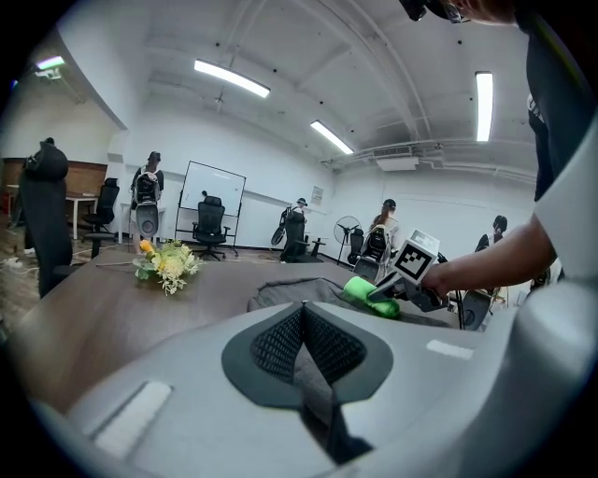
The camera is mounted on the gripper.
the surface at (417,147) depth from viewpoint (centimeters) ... 224
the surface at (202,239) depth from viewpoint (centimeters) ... 200
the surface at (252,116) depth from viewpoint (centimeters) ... 253
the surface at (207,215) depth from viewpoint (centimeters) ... 229
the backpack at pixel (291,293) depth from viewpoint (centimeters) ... 36
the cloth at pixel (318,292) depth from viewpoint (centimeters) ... 39
